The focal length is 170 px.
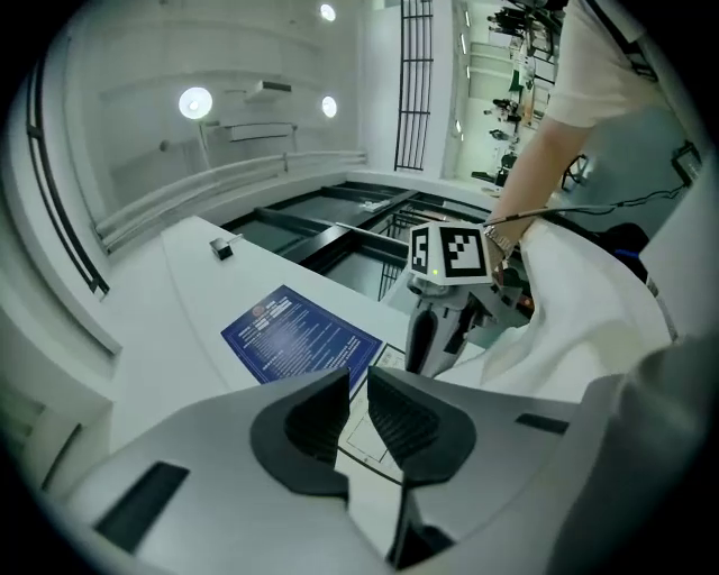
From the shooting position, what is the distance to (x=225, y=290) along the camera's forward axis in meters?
0.650

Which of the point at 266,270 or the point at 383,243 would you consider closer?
the point at 266,270

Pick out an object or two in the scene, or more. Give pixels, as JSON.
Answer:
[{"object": "cloth", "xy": [562, 320]}]

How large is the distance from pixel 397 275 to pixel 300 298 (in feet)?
3.312

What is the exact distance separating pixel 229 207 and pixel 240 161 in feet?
3.787

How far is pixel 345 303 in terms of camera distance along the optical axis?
0.605 meters

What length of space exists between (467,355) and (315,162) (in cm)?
449.2

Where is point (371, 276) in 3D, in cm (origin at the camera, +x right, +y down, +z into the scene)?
(11.3, -4.8, 142.2)

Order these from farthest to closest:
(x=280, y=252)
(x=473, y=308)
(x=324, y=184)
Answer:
1. (x=324, y=184)
2. (x=280, y=252)
3. (x=473, y=308)

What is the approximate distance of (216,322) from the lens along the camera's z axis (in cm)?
52.1

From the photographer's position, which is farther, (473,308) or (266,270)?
(266,270)

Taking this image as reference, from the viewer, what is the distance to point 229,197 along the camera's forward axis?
2189 mm

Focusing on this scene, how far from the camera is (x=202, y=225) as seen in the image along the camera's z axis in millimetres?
1370

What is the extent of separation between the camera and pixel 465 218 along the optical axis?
239.3 cm

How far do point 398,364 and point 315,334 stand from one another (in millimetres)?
261

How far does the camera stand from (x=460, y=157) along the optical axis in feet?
13.904

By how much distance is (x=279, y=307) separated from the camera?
1.911 feet

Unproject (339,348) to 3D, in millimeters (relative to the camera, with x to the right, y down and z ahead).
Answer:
(-52, 191, 470)
